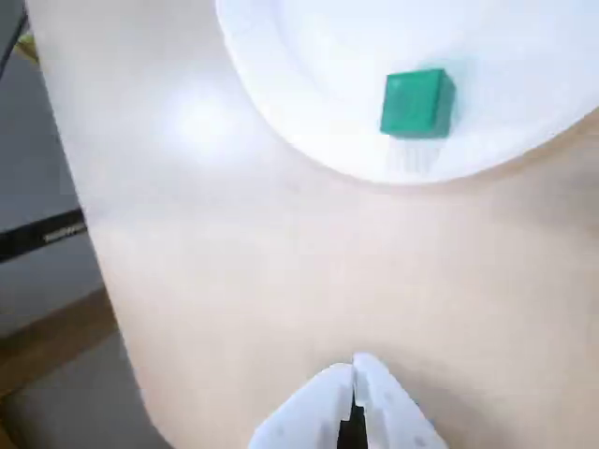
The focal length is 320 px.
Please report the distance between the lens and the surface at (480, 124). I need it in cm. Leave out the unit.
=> 12.9
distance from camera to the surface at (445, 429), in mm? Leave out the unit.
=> 200
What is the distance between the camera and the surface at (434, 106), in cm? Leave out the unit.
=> 12.2
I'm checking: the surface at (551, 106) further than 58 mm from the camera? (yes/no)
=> Yes.
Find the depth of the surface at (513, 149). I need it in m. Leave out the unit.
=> 0.124
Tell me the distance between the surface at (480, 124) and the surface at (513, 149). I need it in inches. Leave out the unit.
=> 0.6
